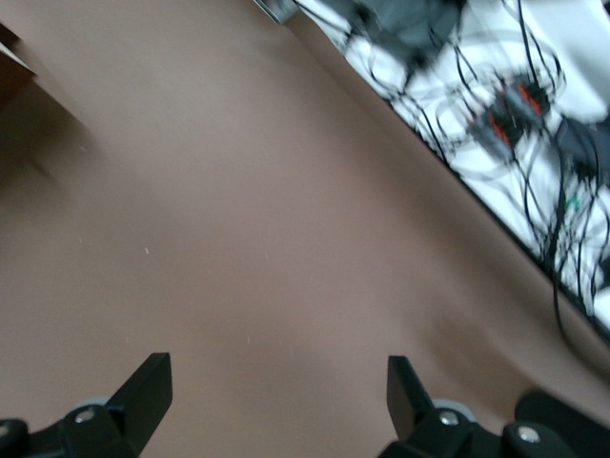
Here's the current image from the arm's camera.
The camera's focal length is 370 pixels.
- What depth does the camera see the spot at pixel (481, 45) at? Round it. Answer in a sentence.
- The spot at pixel (481, 45) sits about 57 centimeters away.
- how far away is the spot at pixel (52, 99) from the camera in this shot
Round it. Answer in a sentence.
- The spot at pixel (52, 99) sits about 57 centimeters away.
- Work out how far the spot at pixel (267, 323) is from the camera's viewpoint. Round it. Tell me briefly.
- Depth: 62 centimeters.
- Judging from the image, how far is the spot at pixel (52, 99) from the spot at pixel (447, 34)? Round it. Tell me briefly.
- Looks like 63 centimeters.
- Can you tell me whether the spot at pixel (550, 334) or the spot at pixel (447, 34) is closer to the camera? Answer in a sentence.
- The spot at pixel (447, 34) is nearer.
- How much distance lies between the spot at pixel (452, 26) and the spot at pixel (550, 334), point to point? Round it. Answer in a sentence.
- It's about 57 centimeters.
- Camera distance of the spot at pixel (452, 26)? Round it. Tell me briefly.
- Somewhere near 57 centimeters.
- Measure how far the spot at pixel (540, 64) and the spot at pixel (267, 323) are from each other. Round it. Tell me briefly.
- Somewhere around 60 centimeters.
